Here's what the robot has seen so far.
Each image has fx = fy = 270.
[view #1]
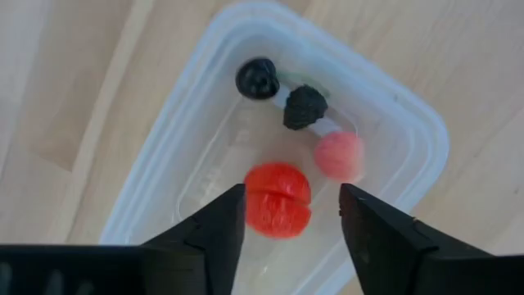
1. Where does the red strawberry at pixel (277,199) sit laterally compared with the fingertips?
Left 0.3 centimeters
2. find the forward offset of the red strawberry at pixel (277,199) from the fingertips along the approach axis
3.3 centimeters
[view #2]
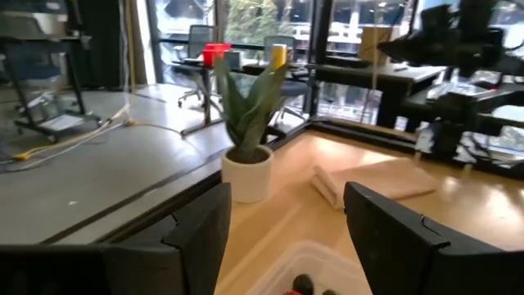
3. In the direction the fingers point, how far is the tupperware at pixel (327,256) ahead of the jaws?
15.4 centimeters
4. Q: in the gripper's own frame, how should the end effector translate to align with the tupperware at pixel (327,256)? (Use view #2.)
Right 6.4 centimeters; down 16.8 centimeters
